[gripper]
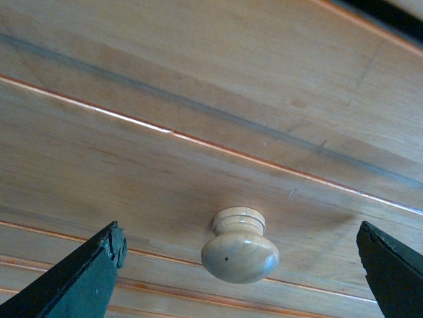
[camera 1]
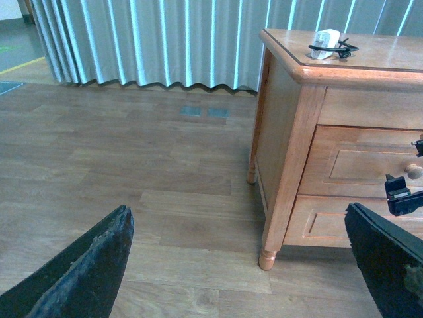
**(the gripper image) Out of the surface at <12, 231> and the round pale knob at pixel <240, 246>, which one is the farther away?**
the surface at <12, 231>

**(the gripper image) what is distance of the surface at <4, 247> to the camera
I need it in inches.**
5.0 inches

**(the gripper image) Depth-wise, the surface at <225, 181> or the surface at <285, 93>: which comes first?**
the surface at <285, 93>

